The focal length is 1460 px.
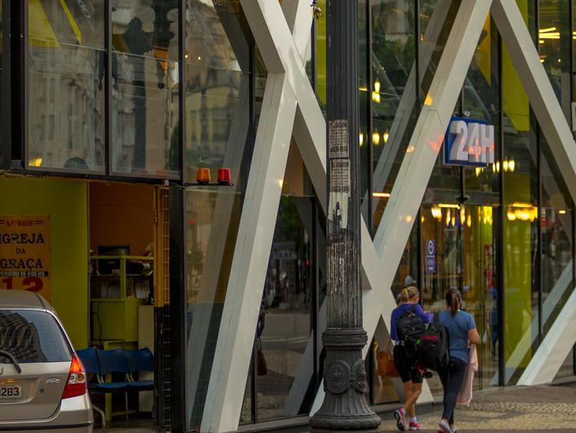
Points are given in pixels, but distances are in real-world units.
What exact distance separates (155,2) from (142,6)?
0.22m

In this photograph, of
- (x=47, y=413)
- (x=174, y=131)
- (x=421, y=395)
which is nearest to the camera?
(x=47, y=413)

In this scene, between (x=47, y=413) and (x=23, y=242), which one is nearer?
(x=47, y=413)

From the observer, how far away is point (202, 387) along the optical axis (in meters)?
17.0

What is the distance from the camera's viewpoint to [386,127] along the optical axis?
20.7 metres

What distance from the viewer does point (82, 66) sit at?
15.3m

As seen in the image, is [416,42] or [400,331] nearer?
[400,331]

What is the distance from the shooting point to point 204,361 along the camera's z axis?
17.0 m

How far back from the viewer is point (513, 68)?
2400 centimetres

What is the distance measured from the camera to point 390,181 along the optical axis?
68.2ft

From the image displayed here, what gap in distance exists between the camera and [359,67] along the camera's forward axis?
20101 millimetres

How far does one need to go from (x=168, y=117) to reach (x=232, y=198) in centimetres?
150

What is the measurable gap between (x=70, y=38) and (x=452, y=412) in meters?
6.35

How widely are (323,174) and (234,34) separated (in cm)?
233

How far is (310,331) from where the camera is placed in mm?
18824

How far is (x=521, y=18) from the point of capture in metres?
23.8

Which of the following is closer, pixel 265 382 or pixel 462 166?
pixel 265 382

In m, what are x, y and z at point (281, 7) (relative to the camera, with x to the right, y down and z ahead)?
(-0.08, -2.62, 18.29)

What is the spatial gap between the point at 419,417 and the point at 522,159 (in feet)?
19.8

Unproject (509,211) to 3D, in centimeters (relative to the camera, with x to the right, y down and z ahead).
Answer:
(360, -8, 2390)

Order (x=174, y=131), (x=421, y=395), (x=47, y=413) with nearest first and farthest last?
(x=47, y=413)
(x=174, y=131)
(x=421, y=395)

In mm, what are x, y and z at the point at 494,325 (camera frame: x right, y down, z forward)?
(3302, 1737, 23518)

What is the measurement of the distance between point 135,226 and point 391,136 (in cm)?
391
